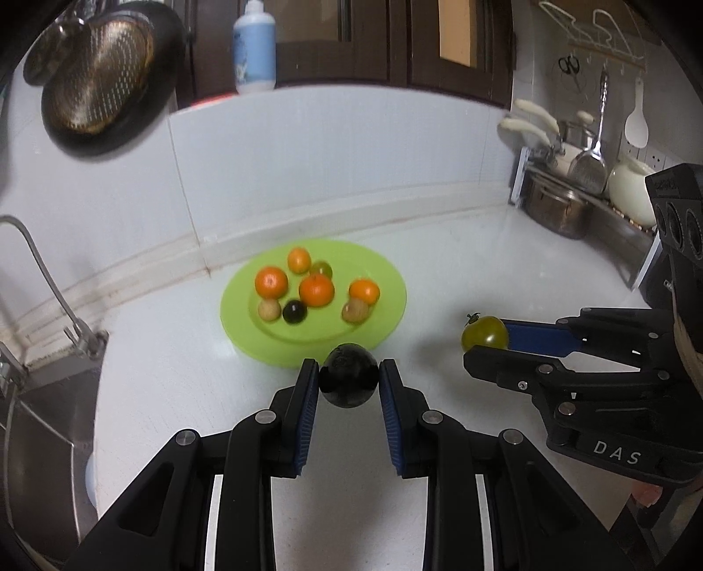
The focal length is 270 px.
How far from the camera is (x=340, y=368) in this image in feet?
0.37

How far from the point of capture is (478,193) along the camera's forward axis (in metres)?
0.52

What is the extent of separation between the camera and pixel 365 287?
0.957ft

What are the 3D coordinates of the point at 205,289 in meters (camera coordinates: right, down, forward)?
(-0.203, -0.012, 0.346)

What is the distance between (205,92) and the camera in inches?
10.63

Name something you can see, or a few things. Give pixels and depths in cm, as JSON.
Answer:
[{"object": "dark fruit", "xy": [348, 381], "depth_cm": 11.0}]

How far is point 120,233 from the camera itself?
282 millimetres

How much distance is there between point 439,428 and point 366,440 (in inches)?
5.76

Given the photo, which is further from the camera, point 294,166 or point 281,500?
point 294,166

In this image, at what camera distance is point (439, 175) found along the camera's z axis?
47.0 centimetres

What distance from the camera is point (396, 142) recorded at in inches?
15.47

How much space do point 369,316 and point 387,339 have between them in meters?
0.03

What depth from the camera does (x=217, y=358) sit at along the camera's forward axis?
0.847 feet

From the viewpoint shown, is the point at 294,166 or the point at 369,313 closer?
the point at 369,313

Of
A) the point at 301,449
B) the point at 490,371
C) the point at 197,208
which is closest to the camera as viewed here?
the point at 301,449

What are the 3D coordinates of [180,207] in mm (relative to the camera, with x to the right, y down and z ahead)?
(-237, -129, 313)

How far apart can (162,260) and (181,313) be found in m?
0.10

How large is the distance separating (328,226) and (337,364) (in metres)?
0.35
